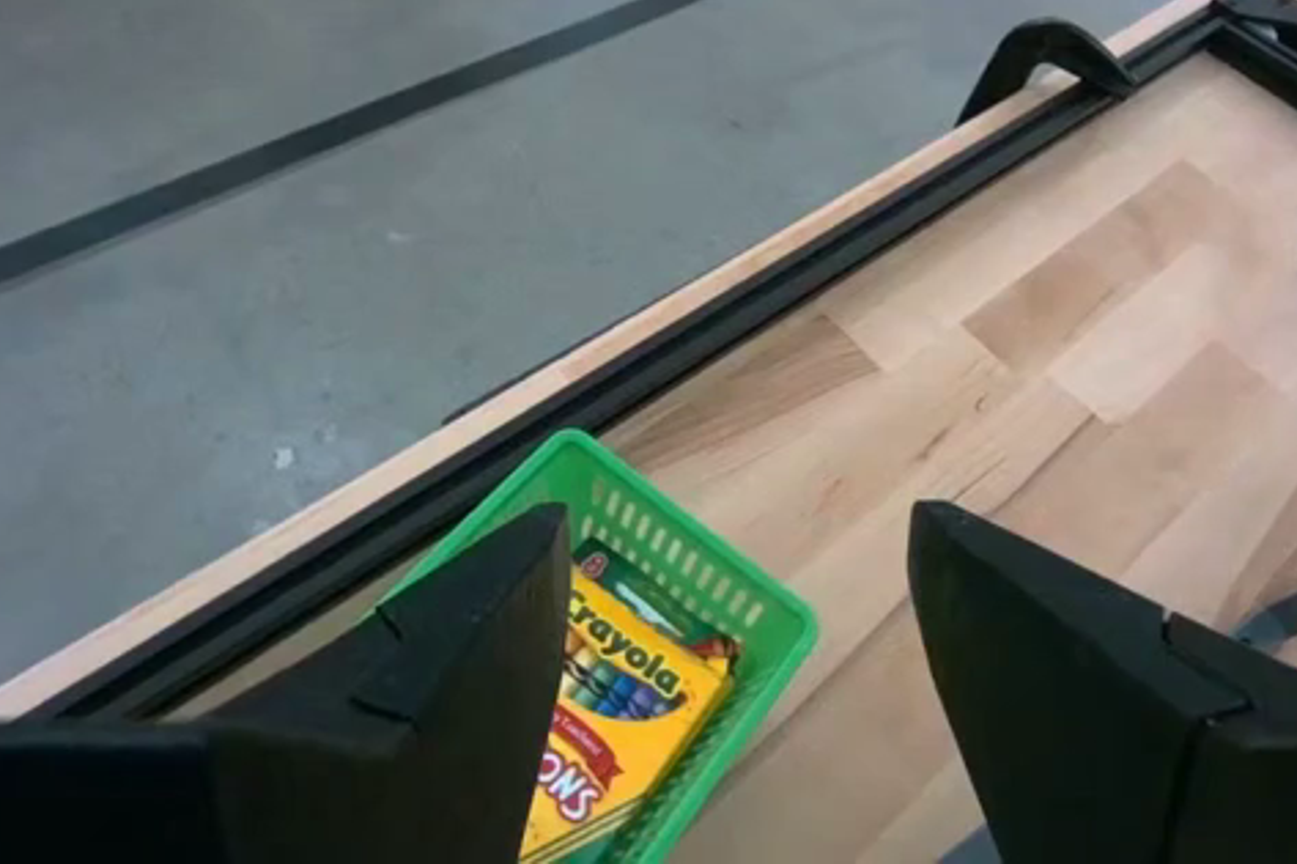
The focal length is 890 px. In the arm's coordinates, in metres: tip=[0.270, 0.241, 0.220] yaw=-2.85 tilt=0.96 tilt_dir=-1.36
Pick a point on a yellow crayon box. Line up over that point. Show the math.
Yellow crayon box: at (615, 695)
Where the gripper would land: (631, 805)
Error right in the image ≈ -0.007 m
Error up in the image ≈ 0.033 m
Image right, in the arm's axes = (cos(yaw), sin(yaw)) = (cos(-2.85), sin(-2.85)) = (-0.958, -0.287)
Image up, in the arm's axes = (-sin(yaw), cos(yaw)) = (0.287, -0.958)
Move = error right × image right + error up × image up = -0.007 × (-0.958, -0.287) + 0.033 × (0.287, -0.958) = (0.016, -0.030) m
New position = tip + move = (0.270, 0.241) + (0.016, -0.030) = (0.286, 0.211) m
Length of the move = √(0.016² + (-0.030)²) = 0.034 m
Lined up before moving (within 0.02 m)? 0.034 ≥ 0.02, so no
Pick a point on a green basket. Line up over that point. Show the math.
Green basket: at (708, 536)
Where the gripper would land: (631, 805)
Error right in the image ≈ 0.022 m
Error up in the image ≈ 0.081 m
Image right, in the arm's axes = (cos(yaw), sin(yaw)) = (cos(-2.85), sin(-2.85)) = (-0.958, -0.287)
Image up, in the arm's axes = (-sin(yaw), cos(yaw)) = (0.287, -0.958)
Move = error right × image right + error up × image up = 0.022 × (-0.958, -0.287) + 0.081 × (0.287, -0.958) = (0.002, -0.084) m
New position = tip + move = (0.270, 0.241) + (0.002, -0.084) = (0.272, 0.157) m
Length of the move = √(0.002² + (-0.084)²) = 0.084 m
Lined up before moving (within 0.02 m)? 0.084 ≥ 0.02, so no
